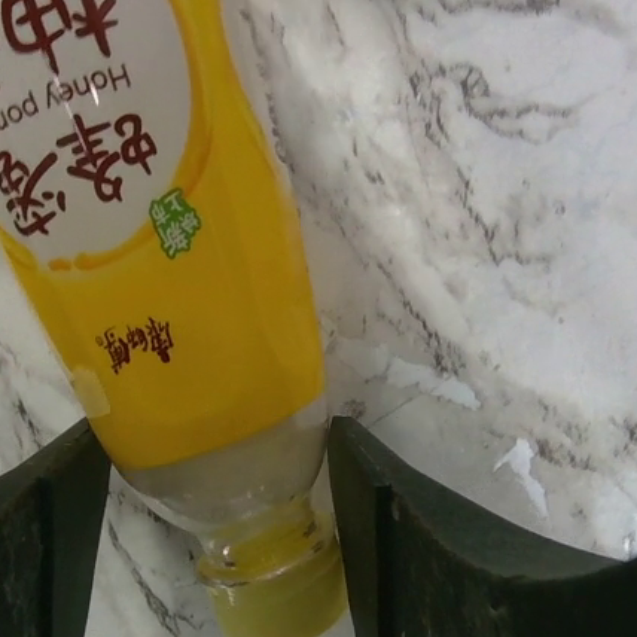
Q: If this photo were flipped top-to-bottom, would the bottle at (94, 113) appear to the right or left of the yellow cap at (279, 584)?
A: left
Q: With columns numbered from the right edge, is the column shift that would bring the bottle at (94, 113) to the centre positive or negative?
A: negative
